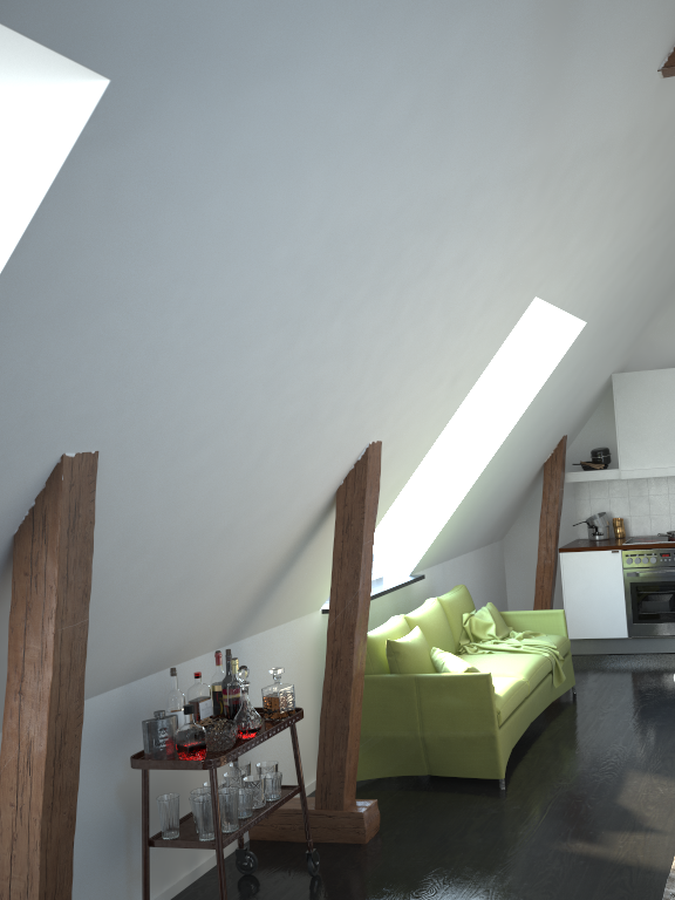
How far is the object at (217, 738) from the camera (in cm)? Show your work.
Opposite edges: (219, 717), (219, 754)
Real size: about 14.3 cm
Size in pixels = 754 - 717 = 37 px
Focal length: about 1040 px
Distance = focal length * real size / size in pixels = 1040 * 14.3 / 37 = 401.9 cm
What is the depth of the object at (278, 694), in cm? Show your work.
Opposite edges: (275, 667), (279, 719)
Real size: about 22.2 cm
Size in pixels = sqrt((279 - 275)^2 + (719 - 667)^2) = 52 px
Distance = focal length * real size / size in pixels = 1040 * 22.2 / 52 = 444.0 cm
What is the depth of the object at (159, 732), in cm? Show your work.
Opposite edges: (160, 710), (160, 760)
Real size: about 18.7 cm
Size in pixels = 760 - 710 = 50 px
Distance = focal length * real size / size in pixels = 1040 * 18.7 / 50 = 389.0 cm
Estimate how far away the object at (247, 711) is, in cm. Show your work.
Opposite edges: (239, 669), (251, 738)
Real size: about 28.0 cm
Size in pixels = sqrt((251 - 239)^2 + (738 - 669)^2) = 70 px
Distance = focal length * real size / size in pixels = 1040 * 28.0 / 70 = 416.0 cm
